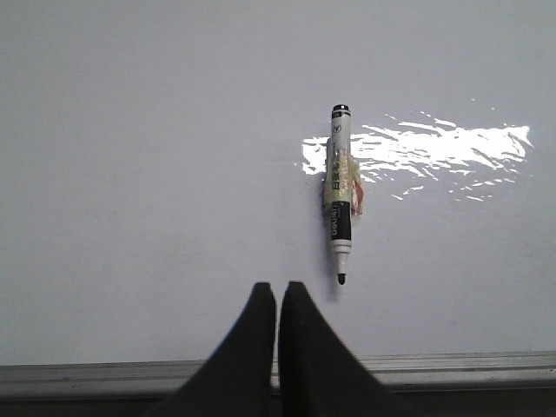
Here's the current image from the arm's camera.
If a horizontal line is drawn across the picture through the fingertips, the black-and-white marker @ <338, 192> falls above it.
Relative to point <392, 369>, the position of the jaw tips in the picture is higher.
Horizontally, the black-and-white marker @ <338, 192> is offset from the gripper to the right.
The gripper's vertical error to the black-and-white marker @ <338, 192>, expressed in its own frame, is 4 centimetres down.
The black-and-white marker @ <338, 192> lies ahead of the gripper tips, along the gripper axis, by 19 centimetres.
